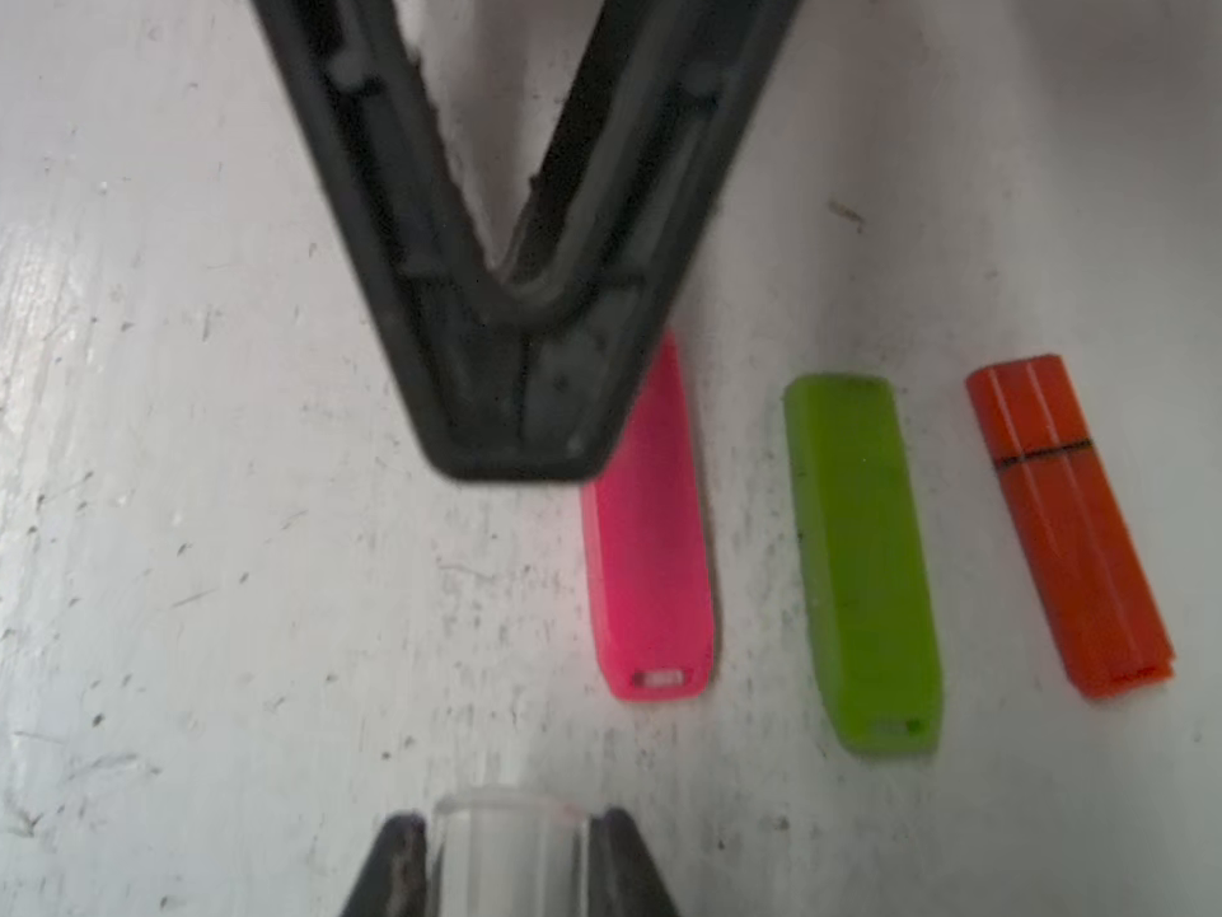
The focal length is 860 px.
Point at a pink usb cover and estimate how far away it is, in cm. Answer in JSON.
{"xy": [652, 606], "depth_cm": 13.6}
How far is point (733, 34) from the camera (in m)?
0.06
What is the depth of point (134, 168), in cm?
15.6
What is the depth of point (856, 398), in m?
0.15
